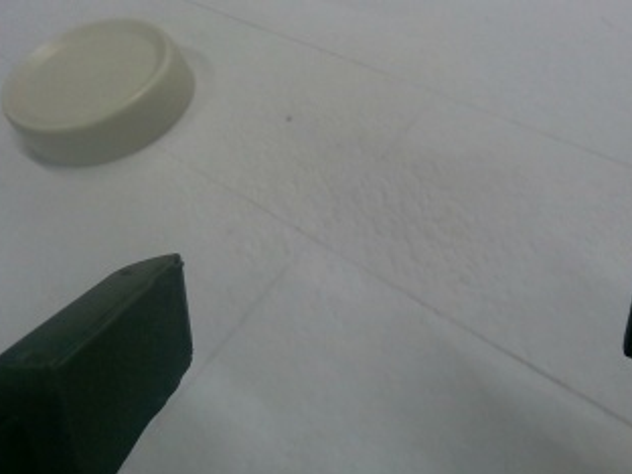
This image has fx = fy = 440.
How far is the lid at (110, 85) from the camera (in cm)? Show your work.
True size: about 7.9 cm
Endpoints: (22, 135), (178, 48)
Apparent size = sqrt((178 - 22)^2 + (135 - 48)^2) = 179 px
Distance from the camera = focal length * true size / apparent size = 440 * 7.9 / 179 = 19.4 cm
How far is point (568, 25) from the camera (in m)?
0.22
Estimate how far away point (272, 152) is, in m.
0.20
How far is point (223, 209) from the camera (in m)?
0.18
